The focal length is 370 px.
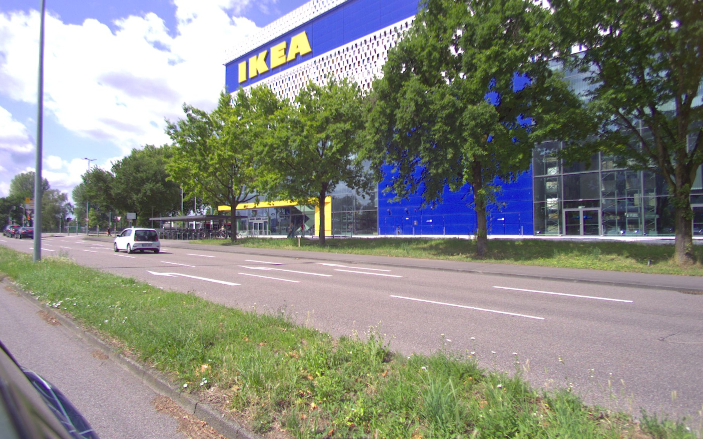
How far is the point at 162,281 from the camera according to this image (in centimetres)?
978

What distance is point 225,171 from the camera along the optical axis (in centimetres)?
3184

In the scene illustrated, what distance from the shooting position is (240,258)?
20493mm

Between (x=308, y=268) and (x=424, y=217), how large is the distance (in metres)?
26.6

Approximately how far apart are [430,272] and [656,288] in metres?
6.81

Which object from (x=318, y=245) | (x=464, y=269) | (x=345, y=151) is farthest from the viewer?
(x=318, y=245)

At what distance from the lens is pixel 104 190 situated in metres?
45.4

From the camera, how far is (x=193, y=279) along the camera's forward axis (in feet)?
33.2

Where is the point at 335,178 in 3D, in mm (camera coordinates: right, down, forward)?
(-785, -2958, 27719)

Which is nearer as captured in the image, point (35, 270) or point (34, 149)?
point (35, 270)

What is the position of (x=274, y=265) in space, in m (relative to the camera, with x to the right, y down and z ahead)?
(-3.13, 2.01, 15.95)

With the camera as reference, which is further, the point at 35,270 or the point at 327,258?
the point at 327,258

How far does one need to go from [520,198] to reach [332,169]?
19.3m

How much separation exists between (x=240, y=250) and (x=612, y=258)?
2286 centimetres

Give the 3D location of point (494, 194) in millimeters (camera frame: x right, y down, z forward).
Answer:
(7420, -1176, 18244)

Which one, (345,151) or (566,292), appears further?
(345,151)

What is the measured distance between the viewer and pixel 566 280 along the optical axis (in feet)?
39.3

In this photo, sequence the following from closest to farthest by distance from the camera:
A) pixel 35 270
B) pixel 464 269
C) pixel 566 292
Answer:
1. pixel 566 292
2. pixel 35 270
3. pixel 464 269

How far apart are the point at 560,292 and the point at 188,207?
76.8m

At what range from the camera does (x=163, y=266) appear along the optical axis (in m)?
14.2

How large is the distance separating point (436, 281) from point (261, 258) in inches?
496

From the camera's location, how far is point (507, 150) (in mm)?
16981

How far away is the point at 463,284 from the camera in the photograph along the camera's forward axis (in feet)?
34.8
